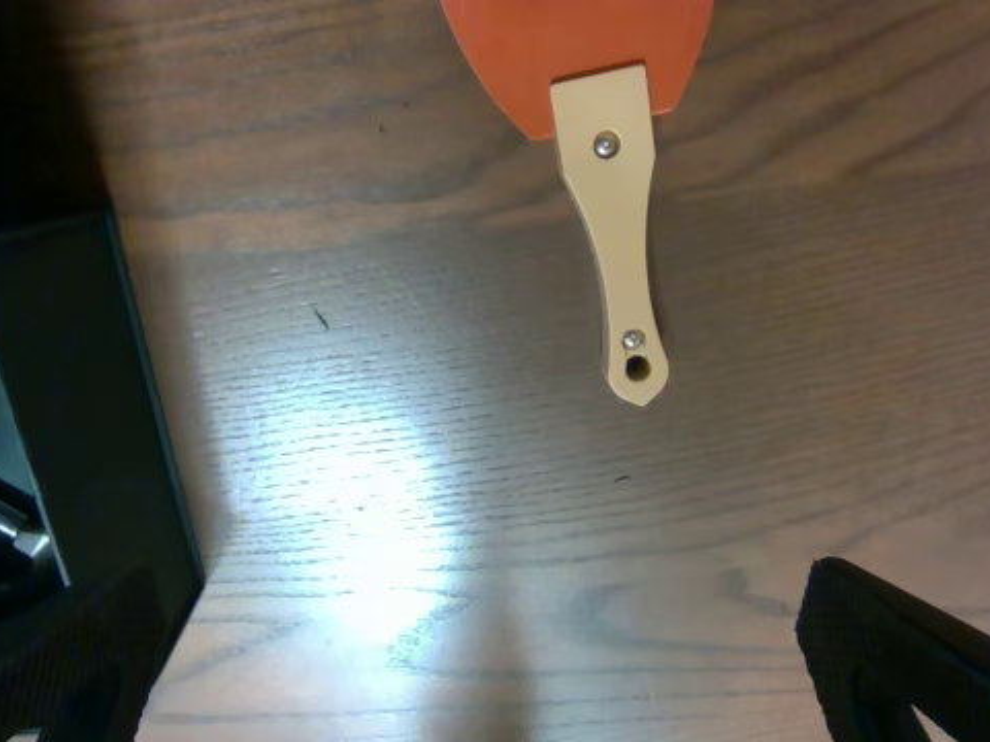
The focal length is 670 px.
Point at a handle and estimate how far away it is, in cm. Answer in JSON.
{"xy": [599, 102], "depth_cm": 23.2}
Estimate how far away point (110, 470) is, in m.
0.255
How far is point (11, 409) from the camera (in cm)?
20.6
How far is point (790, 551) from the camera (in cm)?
32.1
